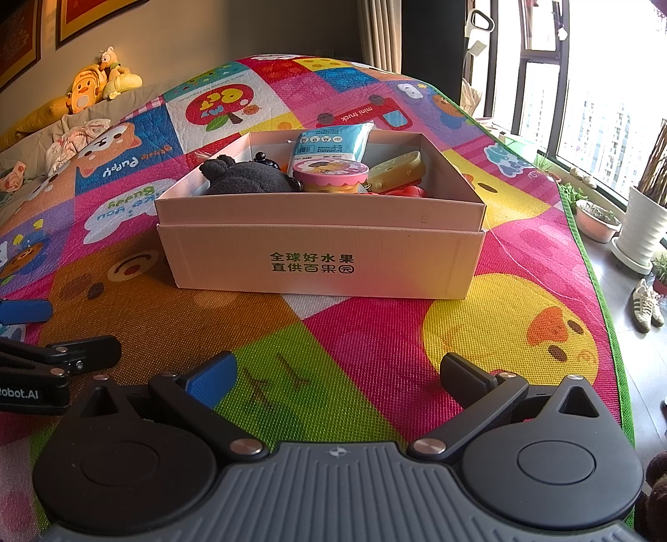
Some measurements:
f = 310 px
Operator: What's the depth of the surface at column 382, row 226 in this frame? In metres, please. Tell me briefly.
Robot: About 0.166 metres.
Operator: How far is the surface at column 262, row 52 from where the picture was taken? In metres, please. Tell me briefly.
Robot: Estimated at 1.106 metres.
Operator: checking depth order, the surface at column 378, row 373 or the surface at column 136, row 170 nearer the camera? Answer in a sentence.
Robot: The surface at column 378, row 373 is nearer the lens.
